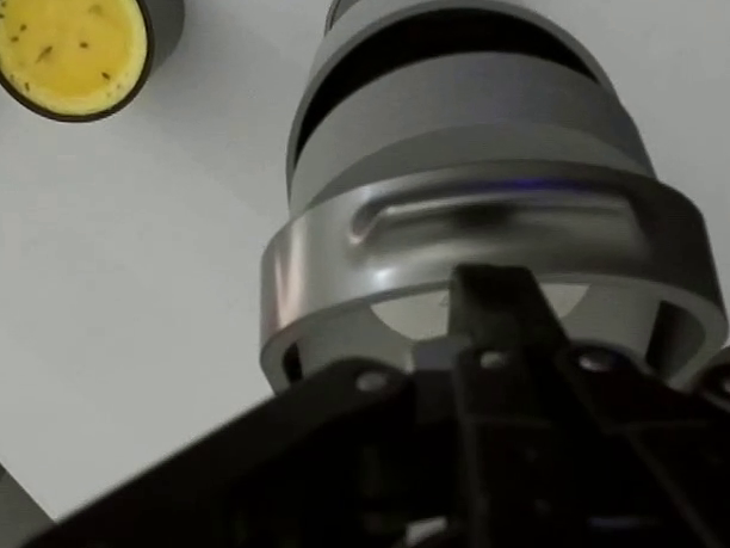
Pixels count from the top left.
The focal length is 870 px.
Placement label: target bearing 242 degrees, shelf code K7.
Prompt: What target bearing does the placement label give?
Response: 242 degrees

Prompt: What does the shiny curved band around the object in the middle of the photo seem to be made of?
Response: It seems to be made of metal.

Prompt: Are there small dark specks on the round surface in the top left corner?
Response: Yes, there are.

Prompt: What's the distance to the surface at [165, 491] from the camera position in cm? A rough figure will do. Write numbers in words.
Response: Ten centimetres.

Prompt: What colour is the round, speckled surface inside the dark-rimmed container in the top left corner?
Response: It is yellow.

